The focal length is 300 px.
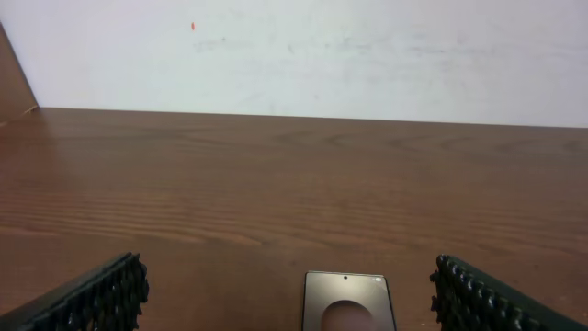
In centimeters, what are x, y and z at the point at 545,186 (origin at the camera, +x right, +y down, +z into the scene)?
(36.4, 3.0, 43.2)

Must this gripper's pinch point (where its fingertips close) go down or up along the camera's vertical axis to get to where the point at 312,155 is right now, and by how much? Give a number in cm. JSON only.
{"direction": "up", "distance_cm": 5.0}

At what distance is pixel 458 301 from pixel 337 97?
0.54 m

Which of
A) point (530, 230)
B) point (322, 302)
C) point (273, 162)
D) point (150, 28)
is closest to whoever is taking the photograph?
point (322, 302)

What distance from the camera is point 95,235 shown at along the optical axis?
321mm

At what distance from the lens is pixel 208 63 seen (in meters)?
0.56

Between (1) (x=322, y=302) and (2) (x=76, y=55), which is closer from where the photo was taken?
(1) (x=322, y=302)

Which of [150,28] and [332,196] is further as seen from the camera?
[150,28]

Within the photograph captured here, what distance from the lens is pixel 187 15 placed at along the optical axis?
1.697 feet

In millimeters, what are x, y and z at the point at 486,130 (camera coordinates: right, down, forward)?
(379, -71, 590)

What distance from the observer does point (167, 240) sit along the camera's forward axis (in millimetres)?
319

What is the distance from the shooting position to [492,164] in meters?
0.48

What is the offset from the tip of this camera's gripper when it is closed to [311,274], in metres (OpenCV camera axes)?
(0.016, 0.068, 0.186)

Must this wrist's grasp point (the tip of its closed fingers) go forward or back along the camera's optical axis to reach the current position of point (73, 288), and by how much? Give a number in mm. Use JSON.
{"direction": "back", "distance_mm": 29}

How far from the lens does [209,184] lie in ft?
1.33

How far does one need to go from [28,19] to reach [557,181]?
0.92 metres

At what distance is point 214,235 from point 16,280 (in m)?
0.18

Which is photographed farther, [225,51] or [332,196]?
[225,51]

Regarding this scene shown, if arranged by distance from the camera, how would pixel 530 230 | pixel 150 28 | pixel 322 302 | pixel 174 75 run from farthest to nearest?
pixel 174 75
pixel 150 28
pixel 530 230
pixel 322 302

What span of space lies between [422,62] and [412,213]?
0.32 meters

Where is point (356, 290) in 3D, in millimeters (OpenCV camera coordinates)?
(54, 112, 268)

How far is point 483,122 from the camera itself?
24.17 inches

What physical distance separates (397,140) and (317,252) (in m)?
0.31

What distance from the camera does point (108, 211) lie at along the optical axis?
355 mm

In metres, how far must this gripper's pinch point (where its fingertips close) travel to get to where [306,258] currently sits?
0.22

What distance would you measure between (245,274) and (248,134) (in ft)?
0.98

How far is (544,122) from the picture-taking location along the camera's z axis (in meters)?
0.61
